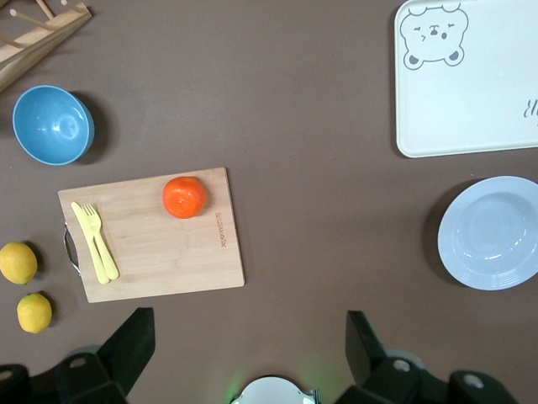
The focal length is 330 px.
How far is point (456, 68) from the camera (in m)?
0.572
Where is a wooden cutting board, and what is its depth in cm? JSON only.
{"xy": [165, 254], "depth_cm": 64.5}
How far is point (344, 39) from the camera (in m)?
0.570
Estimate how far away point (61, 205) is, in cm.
63.1
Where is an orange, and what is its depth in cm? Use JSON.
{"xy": [183, 193], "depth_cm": 55.6}
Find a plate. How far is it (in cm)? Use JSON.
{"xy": [488, 231], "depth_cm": 62.5}
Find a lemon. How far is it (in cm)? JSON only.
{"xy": [18, 257], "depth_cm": 62.4}
